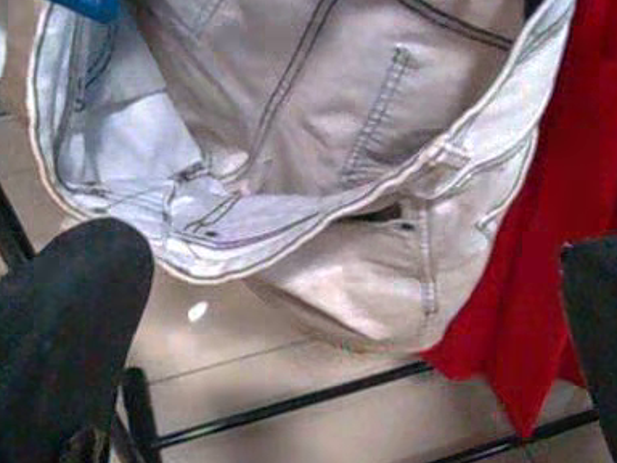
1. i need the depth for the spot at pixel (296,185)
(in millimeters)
approx. 448 millimeters
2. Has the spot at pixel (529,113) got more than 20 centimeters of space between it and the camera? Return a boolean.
true
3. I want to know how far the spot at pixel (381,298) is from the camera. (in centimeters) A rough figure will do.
approx. 42 centimeters
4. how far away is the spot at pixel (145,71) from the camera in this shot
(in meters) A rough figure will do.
approx. 0.43 meters
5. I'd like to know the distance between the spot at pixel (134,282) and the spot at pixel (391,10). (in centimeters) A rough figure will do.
approx. 31 centimeters
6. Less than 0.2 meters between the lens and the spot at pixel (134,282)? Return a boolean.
true
